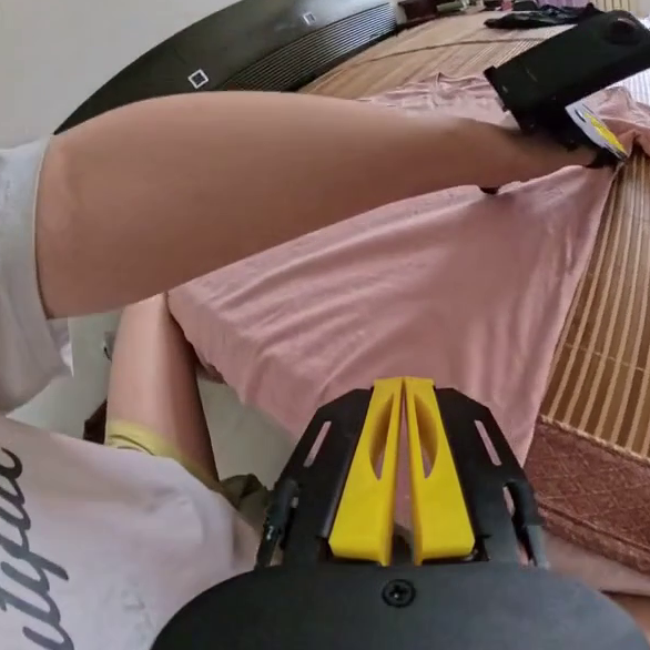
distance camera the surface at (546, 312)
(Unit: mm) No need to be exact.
204 mm.

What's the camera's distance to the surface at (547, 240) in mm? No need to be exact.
238 mm.

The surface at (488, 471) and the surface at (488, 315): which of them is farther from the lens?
The surface at (488, 315).

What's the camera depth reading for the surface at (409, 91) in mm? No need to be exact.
602 mm.

